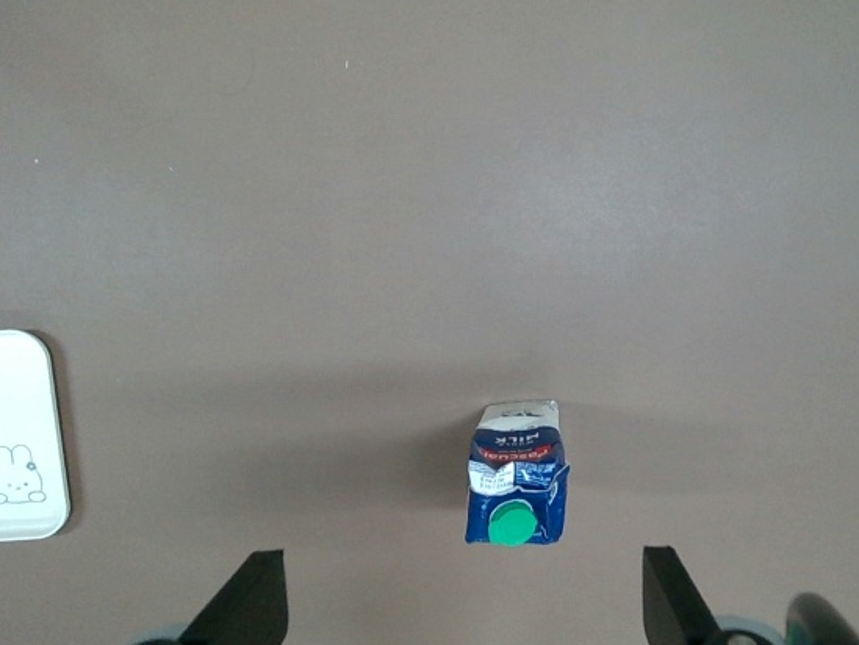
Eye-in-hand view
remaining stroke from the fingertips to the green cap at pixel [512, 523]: 24.7 centimeters
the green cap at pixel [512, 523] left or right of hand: right
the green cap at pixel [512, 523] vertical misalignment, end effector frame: 9.9 centimeters down
